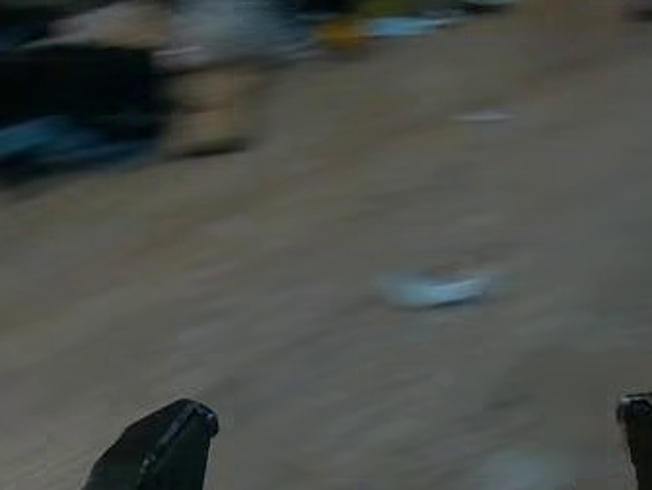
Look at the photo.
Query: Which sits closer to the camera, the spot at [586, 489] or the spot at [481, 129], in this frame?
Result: That would be the spot at [586, 489].
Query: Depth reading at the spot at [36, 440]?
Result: The camera is 27.6 cm from the spot at [36, 440].
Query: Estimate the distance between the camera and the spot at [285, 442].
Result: About 25.8 cm.
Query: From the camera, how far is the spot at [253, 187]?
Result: About 42.0 cm.
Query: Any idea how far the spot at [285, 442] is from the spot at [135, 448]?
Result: It comes to 17.4 cm.
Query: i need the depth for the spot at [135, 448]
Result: The depth is 9.0 cm.
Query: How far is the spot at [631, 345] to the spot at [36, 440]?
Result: The distance is about 21.5 cm.
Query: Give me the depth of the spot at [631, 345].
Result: I'd estimate 27.4 cm.
